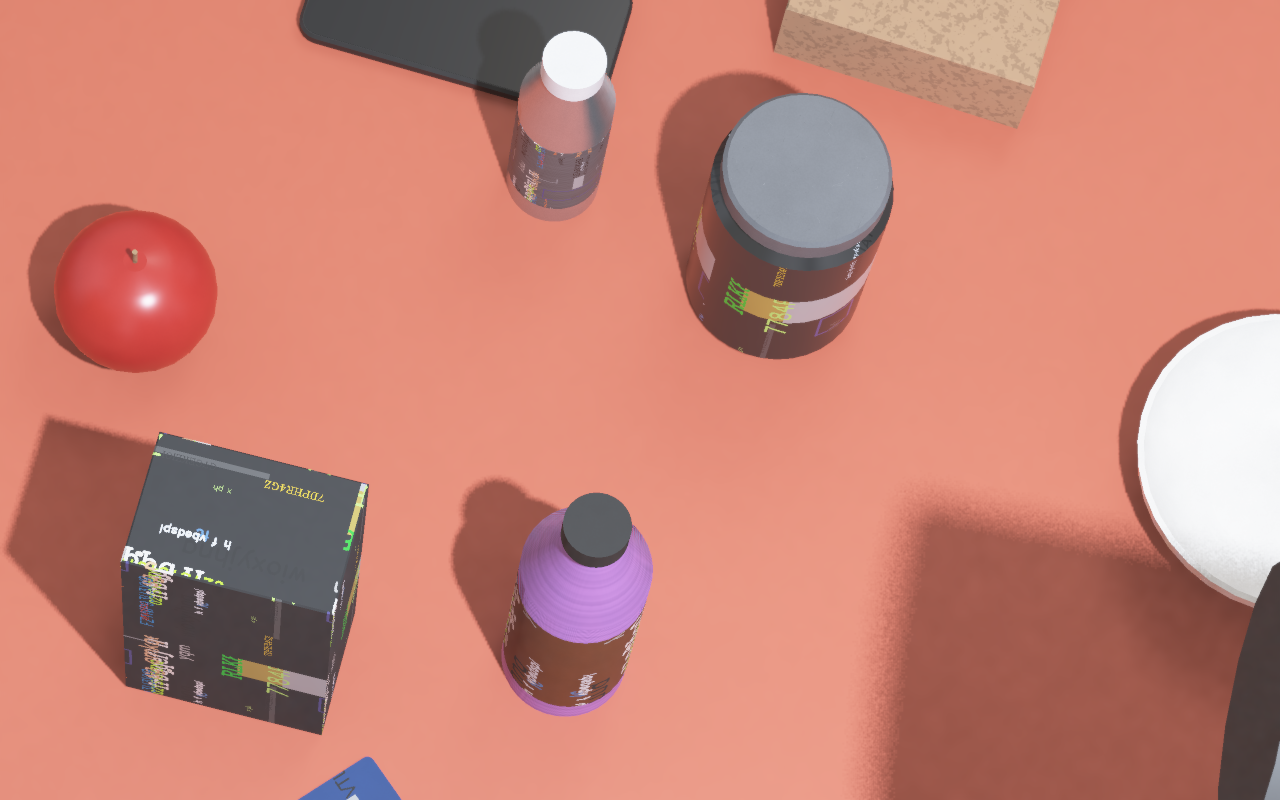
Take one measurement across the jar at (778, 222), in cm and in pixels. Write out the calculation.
Physical size ~ 8.4 cm
Opposite edges: (703, 203), (877, 249)
Size in the image = sqrt((877 - 703)**2 + (249 - 203)**2) = 180 px
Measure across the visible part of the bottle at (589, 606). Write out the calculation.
Physical size ~ 5.8 cm
Opposite edges: (514, 588), (640, 619)
Size in the image = sqrt((640 - 514)**2 + (619 - 588)**2) = 130 px
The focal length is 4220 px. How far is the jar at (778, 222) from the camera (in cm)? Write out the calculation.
Distance = focal length * physical size / size in the image = 4220 * 8.4 / 180 = 196.9 cm
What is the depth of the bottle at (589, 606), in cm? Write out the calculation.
Distance = focal length * physical size / size in the image = 4220 * 5.8 / 130 = 188.3 cm
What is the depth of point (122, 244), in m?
1.966
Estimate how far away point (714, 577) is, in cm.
200.7
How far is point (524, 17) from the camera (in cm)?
210.1
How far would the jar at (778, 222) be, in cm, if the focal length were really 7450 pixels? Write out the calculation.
Distance = focal length * physical size / size in the image = 7450 * 8.4 / 180 = 347.7 cm
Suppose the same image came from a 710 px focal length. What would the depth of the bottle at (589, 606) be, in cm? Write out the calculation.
Distance = focal length * physical size / size in the image = 710 * 5.8 / 130 = 31.7 cm
